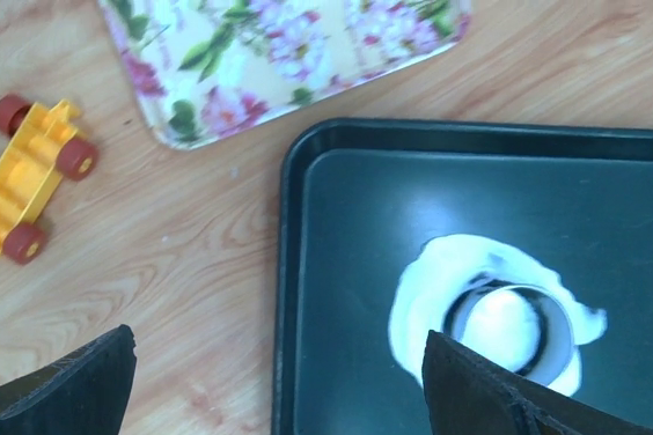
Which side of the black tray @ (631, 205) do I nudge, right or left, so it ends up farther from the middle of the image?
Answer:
left
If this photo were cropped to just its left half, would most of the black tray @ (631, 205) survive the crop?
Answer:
no
